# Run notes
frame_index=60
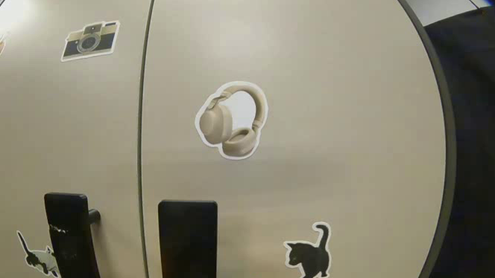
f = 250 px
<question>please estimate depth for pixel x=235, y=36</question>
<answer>176 millimeters</answer>
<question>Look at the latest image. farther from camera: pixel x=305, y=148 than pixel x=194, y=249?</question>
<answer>Yes</answer>
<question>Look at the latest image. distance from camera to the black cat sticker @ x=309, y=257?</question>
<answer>157 millimeters</answer>
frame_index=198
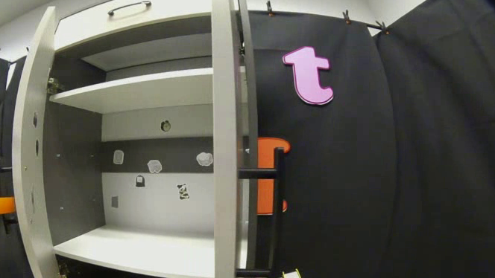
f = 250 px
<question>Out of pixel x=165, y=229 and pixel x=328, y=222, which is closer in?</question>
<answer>Pixel x=165, y=229</answer>
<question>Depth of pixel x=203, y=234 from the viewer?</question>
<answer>553 millimeters</answer>
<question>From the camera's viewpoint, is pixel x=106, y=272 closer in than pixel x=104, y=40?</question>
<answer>No</answer>
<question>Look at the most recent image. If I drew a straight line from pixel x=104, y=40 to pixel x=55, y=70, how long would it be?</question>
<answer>140 millimeters</answer>
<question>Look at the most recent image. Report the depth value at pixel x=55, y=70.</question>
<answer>376 millimeters</answer>
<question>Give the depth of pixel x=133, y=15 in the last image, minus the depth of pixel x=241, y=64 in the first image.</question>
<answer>192 millimeters</answer>
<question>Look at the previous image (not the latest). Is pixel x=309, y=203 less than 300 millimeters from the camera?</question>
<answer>Yes</answer>
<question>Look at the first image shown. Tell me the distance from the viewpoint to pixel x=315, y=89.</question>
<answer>176 millimeters</answer>
